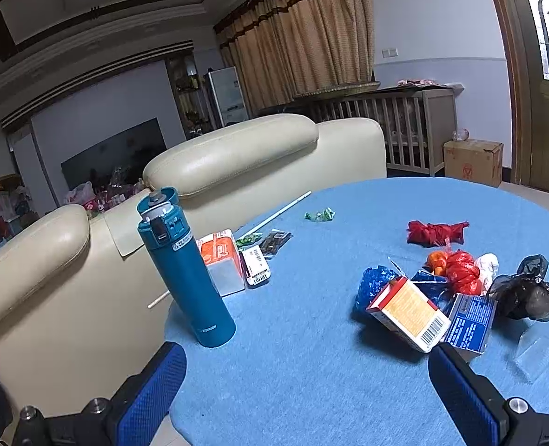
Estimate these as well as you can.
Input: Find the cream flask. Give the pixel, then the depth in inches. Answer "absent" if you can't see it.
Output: absent
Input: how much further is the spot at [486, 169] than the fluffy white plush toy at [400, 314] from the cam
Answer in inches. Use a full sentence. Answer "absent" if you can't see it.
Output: absent
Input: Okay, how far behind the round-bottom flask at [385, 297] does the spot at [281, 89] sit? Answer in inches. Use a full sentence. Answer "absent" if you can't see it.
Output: absent
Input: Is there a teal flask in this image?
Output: yep
